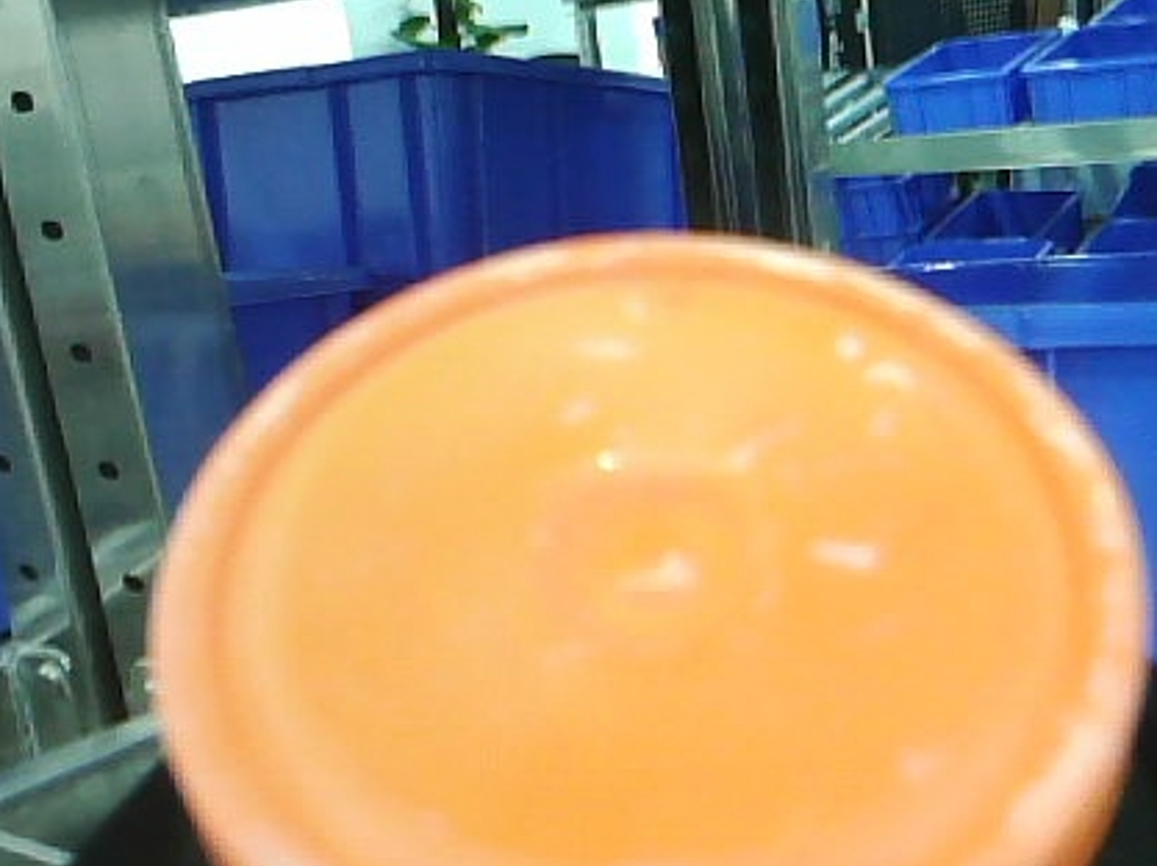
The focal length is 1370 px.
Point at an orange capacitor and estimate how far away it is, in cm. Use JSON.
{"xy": [647, 625], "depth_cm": 7.8}
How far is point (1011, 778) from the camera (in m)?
0.07
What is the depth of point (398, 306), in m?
0.09
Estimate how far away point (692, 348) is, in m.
0.09
